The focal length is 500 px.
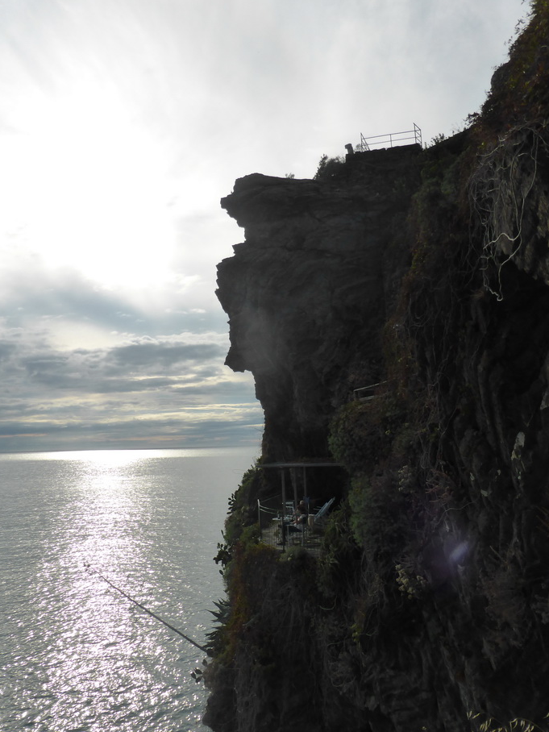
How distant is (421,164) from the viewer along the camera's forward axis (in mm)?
21341

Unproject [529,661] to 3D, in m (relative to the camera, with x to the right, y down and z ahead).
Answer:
(4.47, 5.18, 8.85)

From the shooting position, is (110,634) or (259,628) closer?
(259,628)

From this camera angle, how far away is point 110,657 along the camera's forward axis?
3155 centimetres

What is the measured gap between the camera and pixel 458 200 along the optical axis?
34.8ft

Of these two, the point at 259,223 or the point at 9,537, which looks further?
the point at 9,537

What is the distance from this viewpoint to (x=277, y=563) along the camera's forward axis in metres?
16.6

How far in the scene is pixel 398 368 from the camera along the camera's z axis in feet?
49.3

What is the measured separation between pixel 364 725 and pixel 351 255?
697 inches

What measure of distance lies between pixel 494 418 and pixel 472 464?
119cm

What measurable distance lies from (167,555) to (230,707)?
39.0 meters

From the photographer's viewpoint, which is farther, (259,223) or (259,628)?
(259,223)

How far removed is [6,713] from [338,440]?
78.4 ft

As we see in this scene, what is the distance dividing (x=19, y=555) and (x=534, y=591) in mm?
58297

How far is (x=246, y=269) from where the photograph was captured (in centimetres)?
2550

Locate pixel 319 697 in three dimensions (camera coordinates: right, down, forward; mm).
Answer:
(1345, 9902, 14917)

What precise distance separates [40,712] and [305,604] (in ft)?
64.9

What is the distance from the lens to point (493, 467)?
378 inches

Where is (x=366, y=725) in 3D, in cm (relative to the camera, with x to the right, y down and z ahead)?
(255, 996, 1390)

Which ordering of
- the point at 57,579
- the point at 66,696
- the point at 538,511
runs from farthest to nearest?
the point at 57,579 > the point at 66,696 > the point at 538,511

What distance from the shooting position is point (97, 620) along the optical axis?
122 feet

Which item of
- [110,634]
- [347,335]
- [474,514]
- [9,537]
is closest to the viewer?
[474,514]

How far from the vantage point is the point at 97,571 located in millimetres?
49171
